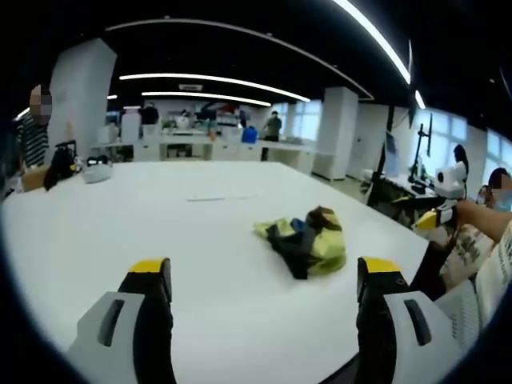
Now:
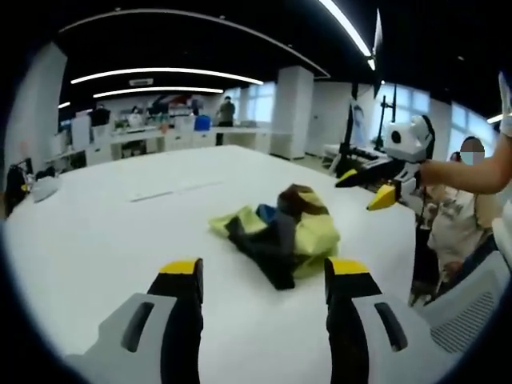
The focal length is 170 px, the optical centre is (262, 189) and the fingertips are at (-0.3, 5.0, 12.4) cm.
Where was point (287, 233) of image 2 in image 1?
[308, 240]
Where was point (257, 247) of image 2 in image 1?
[286, 247]
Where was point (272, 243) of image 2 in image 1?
[296, 245]
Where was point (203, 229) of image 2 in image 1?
[248, 230]
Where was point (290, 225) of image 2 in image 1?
[312, 235]
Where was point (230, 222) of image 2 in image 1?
[270, 227]
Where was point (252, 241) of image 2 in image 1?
[284, 242]
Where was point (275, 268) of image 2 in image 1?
[296, 263]
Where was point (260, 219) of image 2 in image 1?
[292, 228]
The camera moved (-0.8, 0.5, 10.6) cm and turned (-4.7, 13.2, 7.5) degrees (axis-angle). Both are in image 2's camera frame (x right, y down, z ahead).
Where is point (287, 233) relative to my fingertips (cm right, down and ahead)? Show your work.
Same point in image 1: (308, 240)
Lens distortion: too large to triangulate
Depth ≈ 22.3 cm
Right of the camera ≈ 3.4 cm
Down from the camera ≈ 6.0 cm
From the fingertips = (right, down, depth) − fingertips = (3.4, 6.0, 22.3) − (-0.3, 5.0, 12.4) = (3.7, 1.0, 9.9) cm
Would the fingertips close on that exact spot? no
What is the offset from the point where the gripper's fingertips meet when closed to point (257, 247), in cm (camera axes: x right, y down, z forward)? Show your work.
Same point in image 1: (286, 247)
Lens distortion: too large to triangulate
Depth ≈ 21.9 cm
Right of the camera ≈ -0.8 cm
Down from the camera ≈ 7.9 cm
From the fingertips = (right, down, depth) − fingertips = (-0.8, 7.9, 21.9) − (-0.3, 5.0, 12.4) = (-0.5, 2.9, 9.5) cm
Would the fingertips close on that exact spot? no
